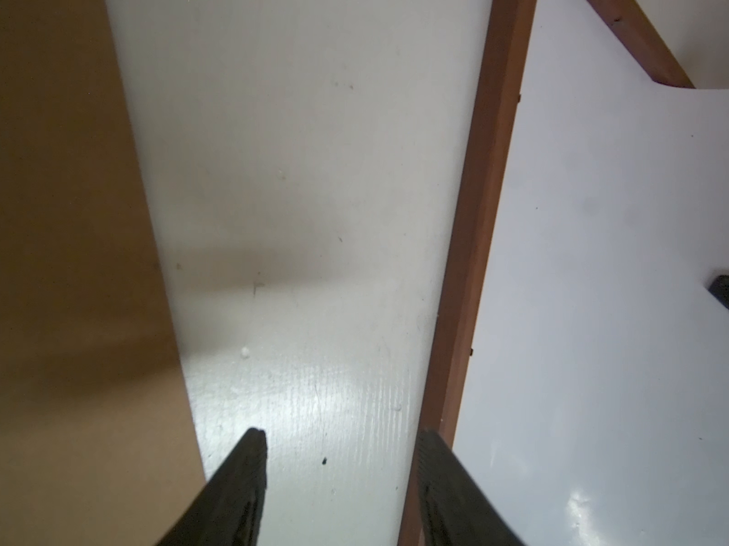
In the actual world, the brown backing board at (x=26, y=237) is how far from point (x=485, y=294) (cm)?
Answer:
21.2 cm.
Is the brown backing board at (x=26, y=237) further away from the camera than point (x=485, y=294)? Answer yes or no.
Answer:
No.
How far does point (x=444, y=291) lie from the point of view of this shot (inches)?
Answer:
7.0 in.
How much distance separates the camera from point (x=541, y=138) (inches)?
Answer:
8.2 in.
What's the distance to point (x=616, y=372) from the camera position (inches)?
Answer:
14.0 in.
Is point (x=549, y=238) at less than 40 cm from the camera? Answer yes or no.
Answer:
Yes.
